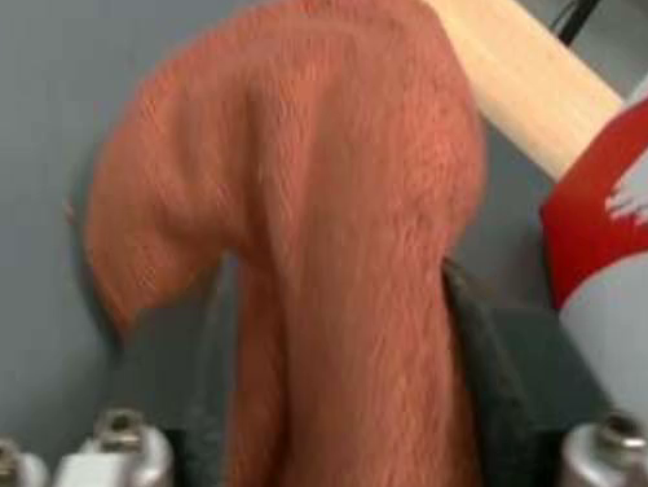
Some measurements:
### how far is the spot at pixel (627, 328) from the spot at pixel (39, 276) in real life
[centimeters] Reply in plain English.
Measured in 3D, the distance from the spot at pixel (39, 276) to the spot at pixel (627, 328) is 19.2cm.

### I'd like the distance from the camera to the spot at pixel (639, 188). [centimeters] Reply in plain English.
Measured from the camera, the spot at pixel (639, 188) is 25.4cm away.

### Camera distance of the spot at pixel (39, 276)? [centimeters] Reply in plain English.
The range from the camera to the spot at pixel (39, 276) is 15.6cm.

